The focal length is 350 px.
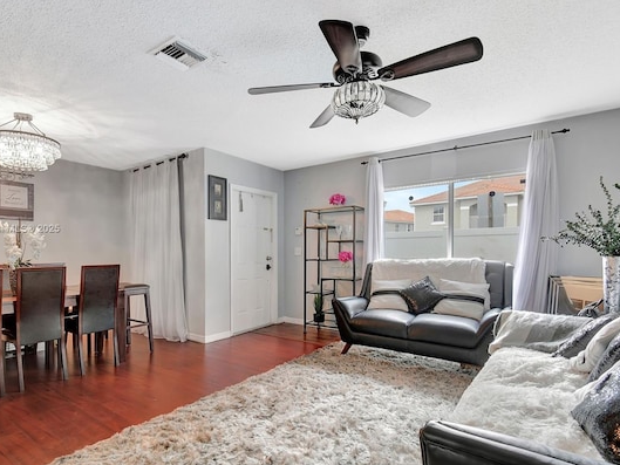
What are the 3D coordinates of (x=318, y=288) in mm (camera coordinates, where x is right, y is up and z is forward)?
(105, -835, 5303)

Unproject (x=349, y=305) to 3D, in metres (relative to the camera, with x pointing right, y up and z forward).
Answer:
(0.40, -0.75, 3.69)

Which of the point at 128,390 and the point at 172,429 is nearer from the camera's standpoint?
the point at 172,429

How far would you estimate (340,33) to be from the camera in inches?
62.2

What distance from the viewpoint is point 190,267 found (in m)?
4.50

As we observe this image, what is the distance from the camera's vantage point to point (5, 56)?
7.09 feet

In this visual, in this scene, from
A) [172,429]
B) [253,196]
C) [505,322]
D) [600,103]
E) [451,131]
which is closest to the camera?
[172,429]

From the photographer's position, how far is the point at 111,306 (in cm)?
350

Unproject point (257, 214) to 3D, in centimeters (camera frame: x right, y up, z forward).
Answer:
(-81, 27, 532)

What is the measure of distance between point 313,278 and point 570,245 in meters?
3.08

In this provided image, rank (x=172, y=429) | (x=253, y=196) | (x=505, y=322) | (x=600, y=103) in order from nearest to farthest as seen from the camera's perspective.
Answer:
(x=172, y=429) < (x=505, y=322) < (x=600, y=103) < (x=253, y=196)

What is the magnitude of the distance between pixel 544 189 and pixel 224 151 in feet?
11.9

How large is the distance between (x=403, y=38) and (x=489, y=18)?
0.45m

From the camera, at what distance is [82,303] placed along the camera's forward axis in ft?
10.8

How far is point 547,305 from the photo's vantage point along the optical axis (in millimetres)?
3614

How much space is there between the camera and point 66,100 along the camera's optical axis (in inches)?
111

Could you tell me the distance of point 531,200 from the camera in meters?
3.73

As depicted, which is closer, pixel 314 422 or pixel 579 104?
pixel 314 422

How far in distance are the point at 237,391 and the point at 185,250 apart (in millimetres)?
2345

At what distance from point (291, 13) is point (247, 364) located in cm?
301

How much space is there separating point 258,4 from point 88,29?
101cm

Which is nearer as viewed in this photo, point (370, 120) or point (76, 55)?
point (76, 55)

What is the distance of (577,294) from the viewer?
337cm
